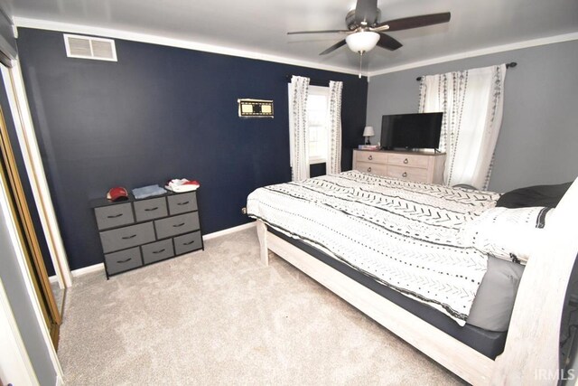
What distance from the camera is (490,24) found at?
2.51 m

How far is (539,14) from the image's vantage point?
2.26m

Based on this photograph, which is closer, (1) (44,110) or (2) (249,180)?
(1) (44,110)

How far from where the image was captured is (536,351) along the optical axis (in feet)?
3.10

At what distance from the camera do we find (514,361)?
1010mm

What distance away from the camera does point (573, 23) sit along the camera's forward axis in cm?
246

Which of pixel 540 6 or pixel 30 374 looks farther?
pixel 540 6

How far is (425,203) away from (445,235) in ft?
1.96

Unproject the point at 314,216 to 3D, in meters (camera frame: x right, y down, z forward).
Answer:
(0.20, 0.19, 1.92)

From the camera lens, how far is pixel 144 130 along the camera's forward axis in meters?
2.70

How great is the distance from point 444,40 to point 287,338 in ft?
12.0

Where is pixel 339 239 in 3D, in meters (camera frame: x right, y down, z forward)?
(0.35, 0.33, 1.71)

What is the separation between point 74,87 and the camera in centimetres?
230

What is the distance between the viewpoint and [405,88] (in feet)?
13.8

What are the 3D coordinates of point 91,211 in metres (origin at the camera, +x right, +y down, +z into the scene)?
(-2.00, 0.18, 2.46)

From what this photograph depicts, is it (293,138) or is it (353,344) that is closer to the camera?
(353,344)

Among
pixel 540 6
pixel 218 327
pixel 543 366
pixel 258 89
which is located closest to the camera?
pixel 543 366

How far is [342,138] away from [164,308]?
12.5 ft

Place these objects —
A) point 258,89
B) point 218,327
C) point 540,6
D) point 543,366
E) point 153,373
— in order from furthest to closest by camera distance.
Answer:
1. point 258,89
2. point 540,6
3. point 218,327
4. point 153,373
5. point 543,366

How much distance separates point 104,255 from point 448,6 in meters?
3.89

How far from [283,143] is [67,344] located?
10.3 feet

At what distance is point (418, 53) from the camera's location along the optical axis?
3.49 meters

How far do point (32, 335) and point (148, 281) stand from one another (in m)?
1.17
